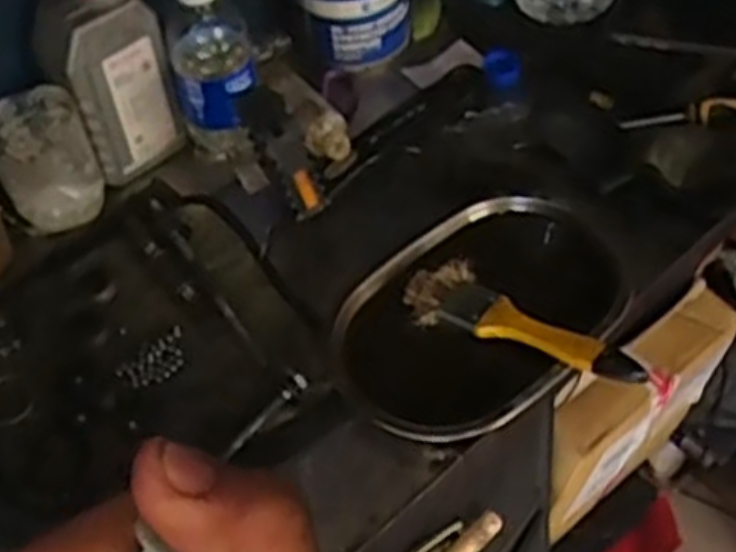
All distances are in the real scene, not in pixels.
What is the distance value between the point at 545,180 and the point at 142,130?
0.314 m

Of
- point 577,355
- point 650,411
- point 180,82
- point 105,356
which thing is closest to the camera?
point 577,355

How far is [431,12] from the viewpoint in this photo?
905 millimetres

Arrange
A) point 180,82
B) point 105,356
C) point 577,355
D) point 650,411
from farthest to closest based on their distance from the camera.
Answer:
point 650,411 > point 180,82 > point 105,356 > point 577,355

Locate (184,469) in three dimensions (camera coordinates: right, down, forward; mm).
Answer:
(-38, 40, 222)

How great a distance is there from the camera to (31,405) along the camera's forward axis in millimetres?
718

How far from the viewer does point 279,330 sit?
2.394 ft

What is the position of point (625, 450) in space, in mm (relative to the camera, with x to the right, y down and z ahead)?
(278, 189, 1126)

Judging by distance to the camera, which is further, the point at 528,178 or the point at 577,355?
the point at 528,178

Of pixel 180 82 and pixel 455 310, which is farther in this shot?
pixel 180 82

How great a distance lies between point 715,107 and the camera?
2.635 feet

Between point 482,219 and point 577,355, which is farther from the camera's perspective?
point 482,219

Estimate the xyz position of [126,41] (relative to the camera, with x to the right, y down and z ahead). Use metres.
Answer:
(-0.170, -0.165, 0.742)

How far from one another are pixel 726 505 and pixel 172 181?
41.12 inches

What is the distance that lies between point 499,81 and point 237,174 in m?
0.231

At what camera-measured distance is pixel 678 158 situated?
74.0 centimetres

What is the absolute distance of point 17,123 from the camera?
780 mm

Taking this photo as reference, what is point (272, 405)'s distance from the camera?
688 mm

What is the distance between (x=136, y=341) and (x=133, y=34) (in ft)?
0.710

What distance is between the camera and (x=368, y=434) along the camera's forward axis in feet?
2.238

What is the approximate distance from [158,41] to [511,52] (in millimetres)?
293

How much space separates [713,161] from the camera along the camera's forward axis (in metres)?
0.741

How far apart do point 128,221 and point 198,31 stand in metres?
0.153
